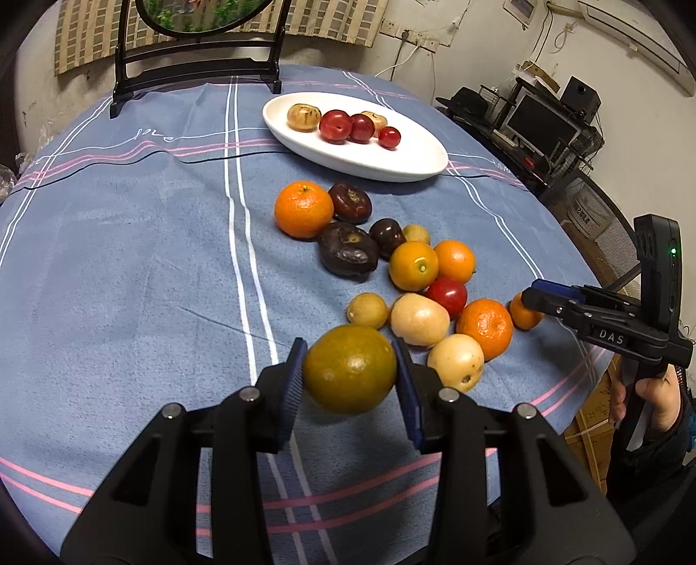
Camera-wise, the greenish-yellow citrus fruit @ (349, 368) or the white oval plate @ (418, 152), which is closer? The greenish-yellow citrus fruit
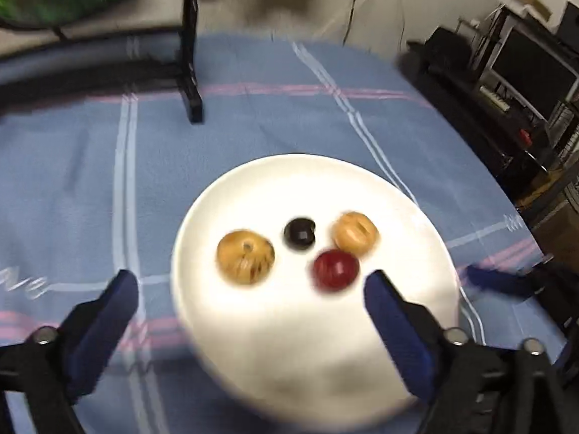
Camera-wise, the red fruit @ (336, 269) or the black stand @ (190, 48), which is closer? The red fruit
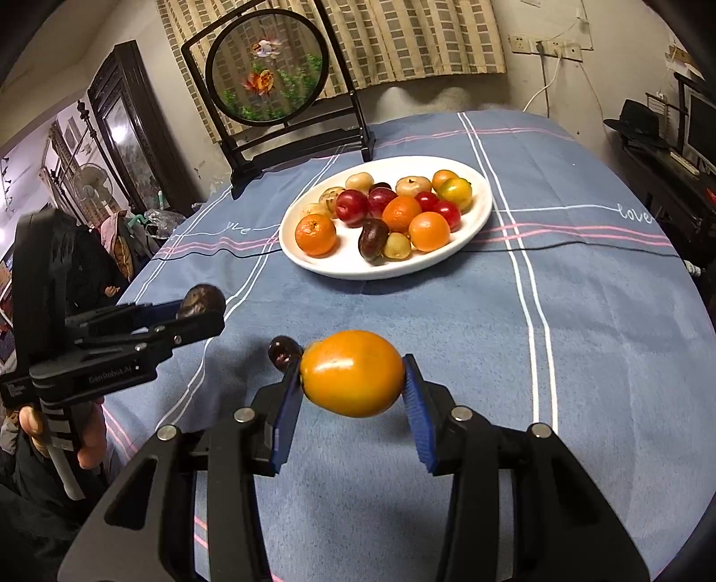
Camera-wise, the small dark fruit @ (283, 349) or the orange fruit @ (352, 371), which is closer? The orange fruit
